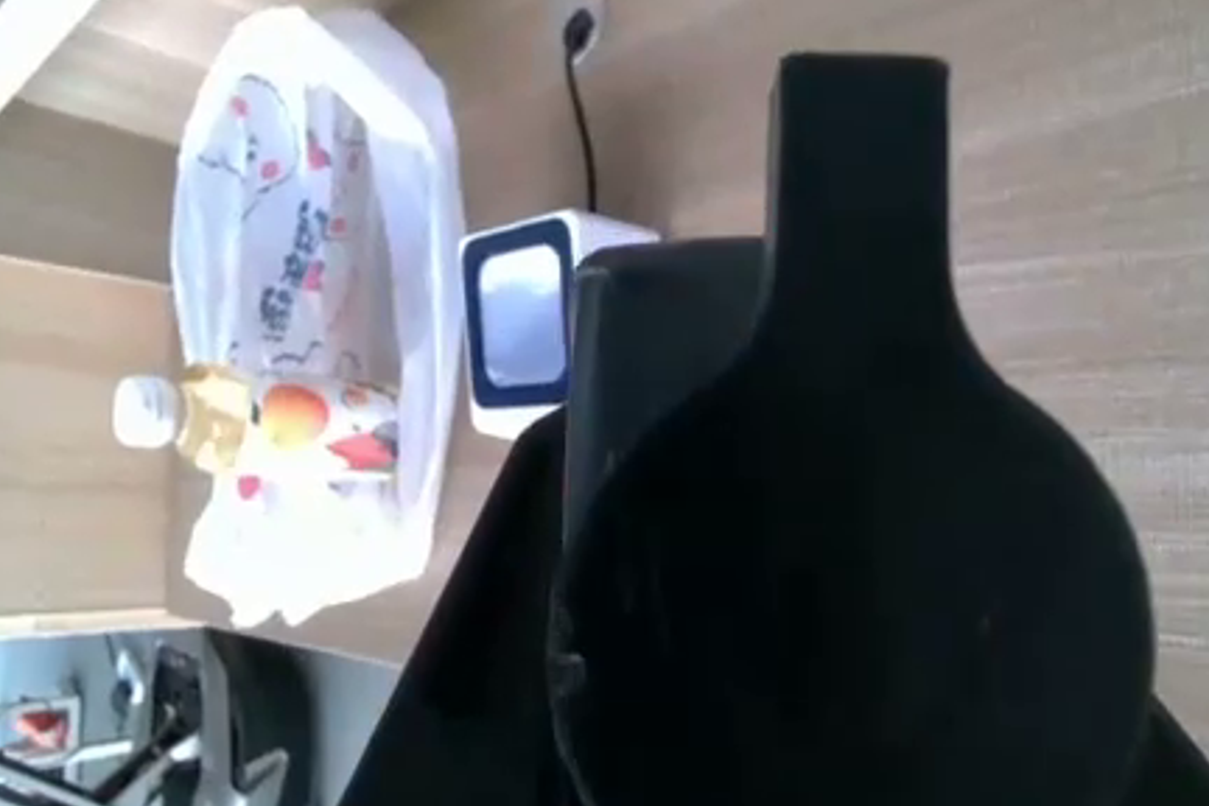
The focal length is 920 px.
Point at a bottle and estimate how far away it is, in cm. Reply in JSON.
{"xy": [292, 429], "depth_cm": 54.9}
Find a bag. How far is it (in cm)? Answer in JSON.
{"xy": [317, 211], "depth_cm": 60.9}
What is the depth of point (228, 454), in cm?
53.0
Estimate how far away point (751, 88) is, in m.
0.44
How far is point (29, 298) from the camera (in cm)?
81.9
